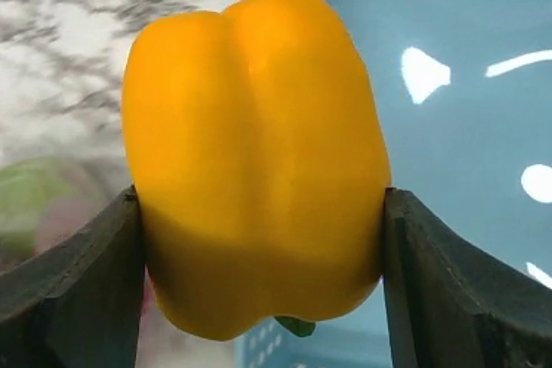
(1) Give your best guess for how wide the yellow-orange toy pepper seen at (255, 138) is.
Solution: It measures about 59 mm.
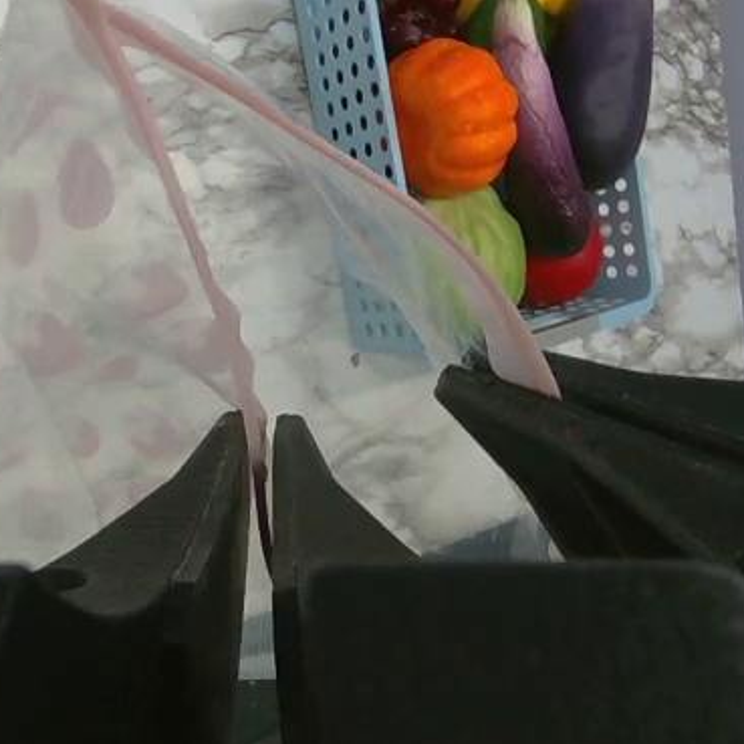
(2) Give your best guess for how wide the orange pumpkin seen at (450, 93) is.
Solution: It measures about 62 mm.
